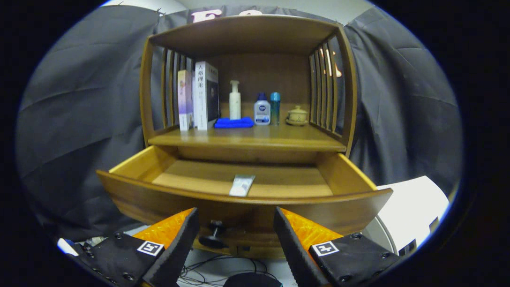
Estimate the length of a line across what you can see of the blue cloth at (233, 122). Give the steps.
True span ≈ 13.3 cm
Opposite edges: (215, 122), (253, 122)
Apparent span = 253 - 215 = 38 px
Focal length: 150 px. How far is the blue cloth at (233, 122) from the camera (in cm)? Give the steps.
Depth = focal length * true span / apparent span = 150 * 13.3 / 38 = 52.5 cm
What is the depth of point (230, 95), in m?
0.551
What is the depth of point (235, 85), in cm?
53.2
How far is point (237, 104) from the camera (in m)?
0.556
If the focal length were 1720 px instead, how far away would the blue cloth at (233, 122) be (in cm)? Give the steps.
Depth = focal length * true span / apparent span = 1720 * 13.3 / 38 = 602.0 cm
